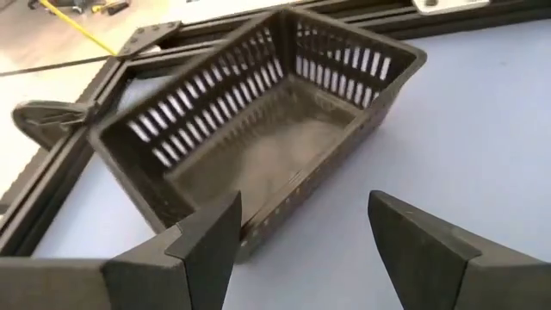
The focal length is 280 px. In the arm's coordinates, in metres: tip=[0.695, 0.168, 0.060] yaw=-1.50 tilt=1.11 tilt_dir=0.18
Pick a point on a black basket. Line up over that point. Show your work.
Black basket: at (250, 127)
Spot straight below the gripper: (317, 250)
Gap right in the picture ≈ -0.039 m
Gap up in the picture ≈ 0.092 m
Picture right, in the arm's axes = (cos(yaw), sin(yaw)) = (cos(-1.50), sin(-1.50)) = (0.071, -0.997)
Picture up, in the arm's axes = (-sin(yaw), cos(yaw)) = (0.997, 0.071)
Move = gap right × picture right + gap up × picture up = -0.039 × (0.071, -0.997) + 0.092 × (0.997, 0.071) = (0.089, 0.045) m
Target = tip + move = (0.695, 0.168) + (0.089, 0.045) = (0.784, 0.213) m
Distance to move = √(0.089² + 0.045²) = 0.100 m
Lined up before moving (within 0.02 m)? 0.100 ≥ 0.02, so no
